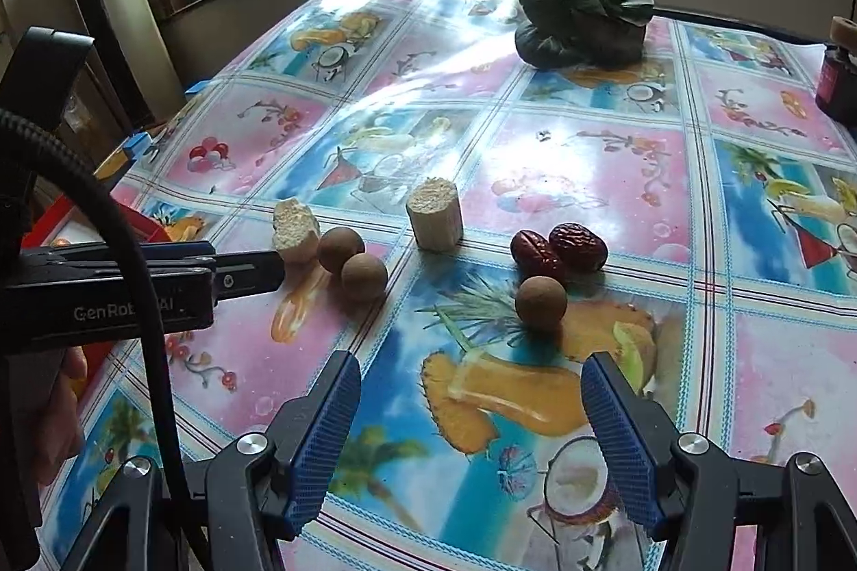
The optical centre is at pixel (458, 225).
Please state where the dates is relative to the camera as three numbers (x, y, z) in m, using axes x right, y down, z forward.
Answer: (0.044, -0.001, 0.187)
